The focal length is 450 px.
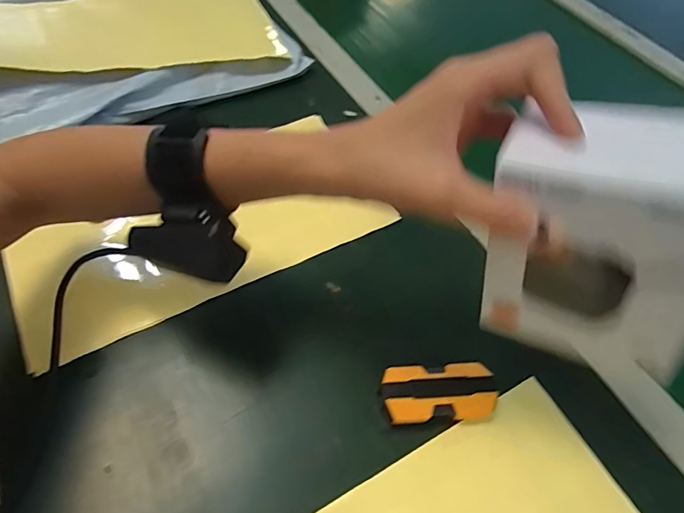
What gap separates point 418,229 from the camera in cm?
42.0

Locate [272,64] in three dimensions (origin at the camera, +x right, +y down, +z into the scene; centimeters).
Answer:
(-8.3, -22.9, 53.5)

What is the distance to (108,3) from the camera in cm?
56.1

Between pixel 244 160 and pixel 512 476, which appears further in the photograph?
pixel 512 476

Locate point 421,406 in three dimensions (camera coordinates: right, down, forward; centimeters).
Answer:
(5.4, 10.2, 30.5)

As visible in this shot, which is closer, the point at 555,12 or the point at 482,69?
the point at 482,69

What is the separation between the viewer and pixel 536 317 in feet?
0.83

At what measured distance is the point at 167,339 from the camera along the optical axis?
347 mm

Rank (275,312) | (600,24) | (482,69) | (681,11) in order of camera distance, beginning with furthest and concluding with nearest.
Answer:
(681,11)
(600,24)
(275,312)
(482,69)

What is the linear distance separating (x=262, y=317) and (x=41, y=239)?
0.639 ft

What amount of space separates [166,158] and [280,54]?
34.3cm

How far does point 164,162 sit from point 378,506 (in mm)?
246

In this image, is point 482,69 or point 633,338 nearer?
point 482,69

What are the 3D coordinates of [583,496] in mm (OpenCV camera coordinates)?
(157, 156, 293)

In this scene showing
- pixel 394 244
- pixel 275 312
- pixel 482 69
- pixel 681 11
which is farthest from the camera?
pixel 681 11

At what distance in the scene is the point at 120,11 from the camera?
22.41 inches

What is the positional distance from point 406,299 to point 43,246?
30.4 cm

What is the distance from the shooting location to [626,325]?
23.4 centimetres

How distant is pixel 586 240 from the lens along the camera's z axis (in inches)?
8.01

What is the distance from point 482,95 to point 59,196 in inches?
9.64

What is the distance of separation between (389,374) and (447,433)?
0.06 m

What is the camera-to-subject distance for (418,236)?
41.3cm

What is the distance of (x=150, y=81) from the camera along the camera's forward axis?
47.6cm
